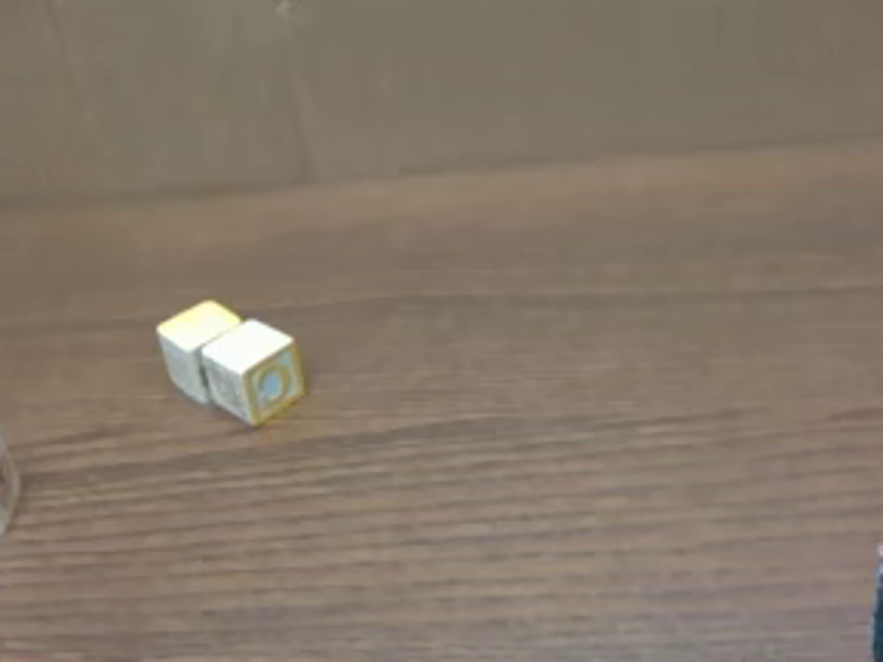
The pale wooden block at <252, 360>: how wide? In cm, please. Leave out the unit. 4.4
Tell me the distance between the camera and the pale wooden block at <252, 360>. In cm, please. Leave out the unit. 42.4
